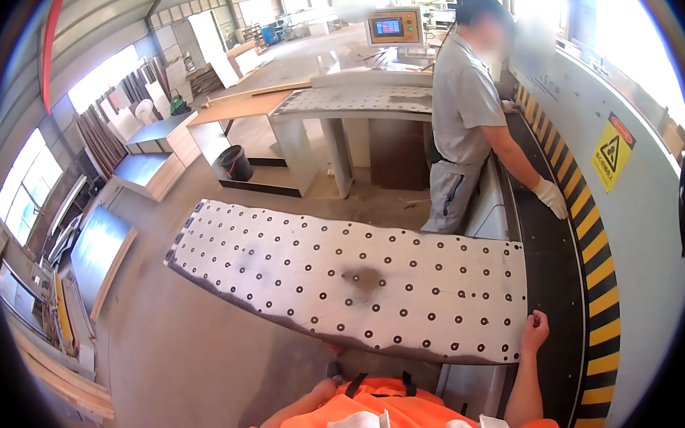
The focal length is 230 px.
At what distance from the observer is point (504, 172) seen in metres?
0.834

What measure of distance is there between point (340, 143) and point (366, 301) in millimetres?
1491

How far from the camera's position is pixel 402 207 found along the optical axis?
6.708 feet

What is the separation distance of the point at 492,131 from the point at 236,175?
2484 mm

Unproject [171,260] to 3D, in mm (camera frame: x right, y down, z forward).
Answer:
(-767, 219, 826)

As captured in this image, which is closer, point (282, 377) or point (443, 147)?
point (443, 147)

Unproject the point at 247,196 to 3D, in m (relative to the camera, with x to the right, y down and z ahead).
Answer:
(-1.035, -0.188, 2.393)

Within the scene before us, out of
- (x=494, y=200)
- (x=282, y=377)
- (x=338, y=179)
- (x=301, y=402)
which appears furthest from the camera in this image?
(x=338, y=179)

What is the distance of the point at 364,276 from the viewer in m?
0.658

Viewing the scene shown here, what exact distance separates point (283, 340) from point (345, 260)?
1.203 meters

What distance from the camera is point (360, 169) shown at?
2173 mm

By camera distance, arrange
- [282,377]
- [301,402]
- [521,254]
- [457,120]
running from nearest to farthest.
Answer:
[301,402] → [521,254] → [457,120] → [282,377]

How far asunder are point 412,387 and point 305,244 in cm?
55.5

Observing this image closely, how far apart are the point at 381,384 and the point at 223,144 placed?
2.823m

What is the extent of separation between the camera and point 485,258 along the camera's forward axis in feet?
2.006

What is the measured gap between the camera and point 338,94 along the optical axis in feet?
4.870

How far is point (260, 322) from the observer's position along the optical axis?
1590 mm

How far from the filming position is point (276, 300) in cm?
65.6

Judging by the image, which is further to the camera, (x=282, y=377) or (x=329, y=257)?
(x=282, y=377)

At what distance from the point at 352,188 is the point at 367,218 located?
0.361m

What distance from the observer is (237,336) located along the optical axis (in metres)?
1.589

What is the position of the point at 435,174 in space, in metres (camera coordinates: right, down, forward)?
(0.471, -0.197, 1.100)
